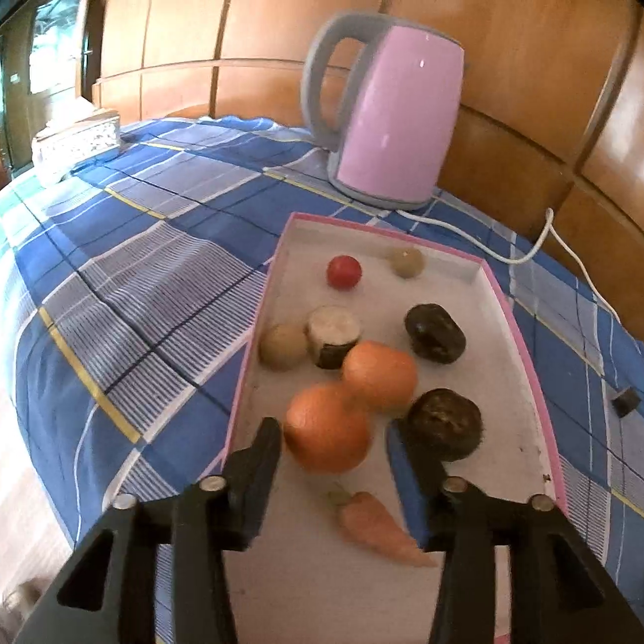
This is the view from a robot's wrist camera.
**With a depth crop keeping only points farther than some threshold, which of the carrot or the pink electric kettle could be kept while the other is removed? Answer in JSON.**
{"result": "the pink electric kettle"}

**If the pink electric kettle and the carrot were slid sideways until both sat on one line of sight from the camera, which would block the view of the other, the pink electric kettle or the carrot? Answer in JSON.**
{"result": "the carrot"}

